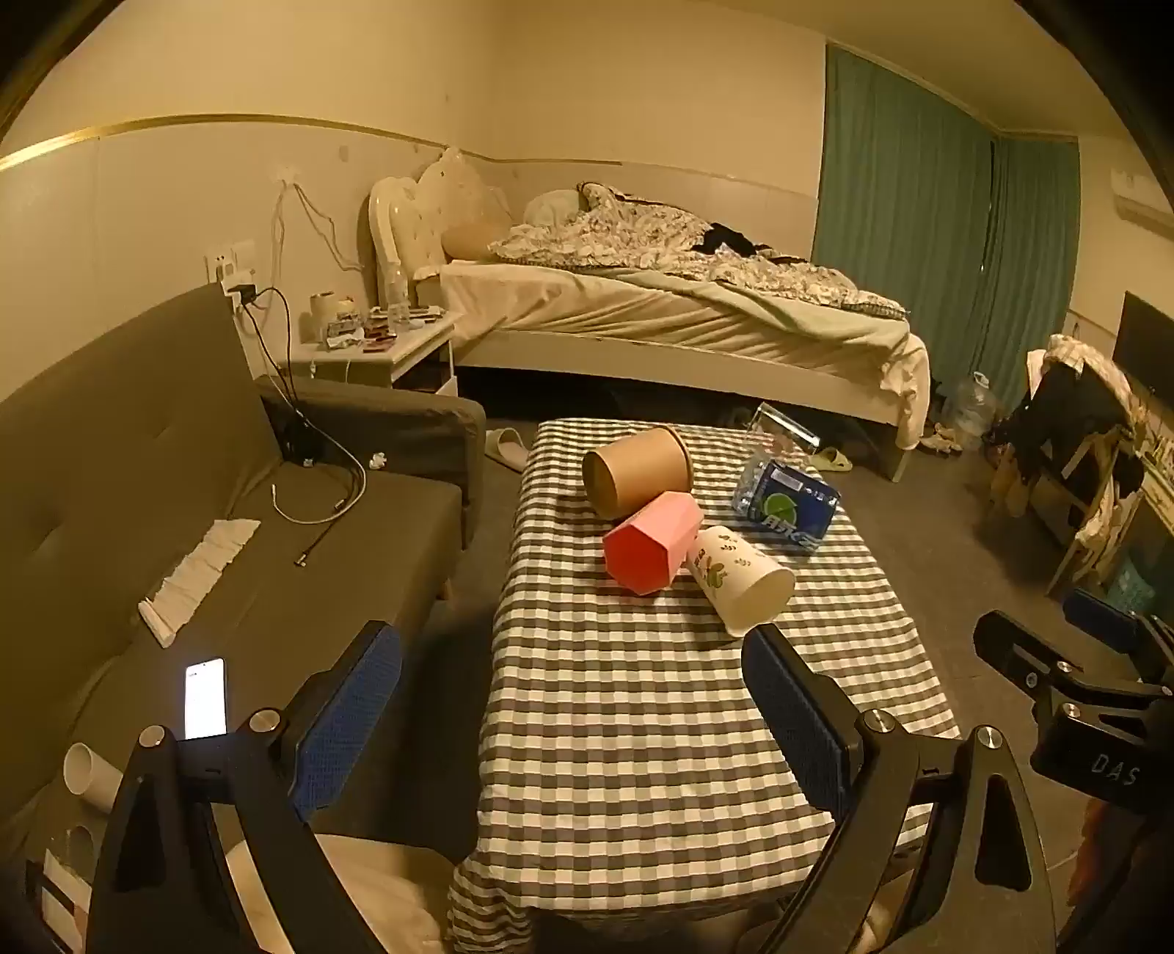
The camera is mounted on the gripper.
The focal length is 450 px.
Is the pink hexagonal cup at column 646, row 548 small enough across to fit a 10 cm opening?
Yes.
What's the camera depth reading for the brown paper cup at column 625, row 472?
42.6 cm.
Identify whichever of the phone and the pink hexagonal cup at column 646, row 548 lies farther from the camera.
The phone.
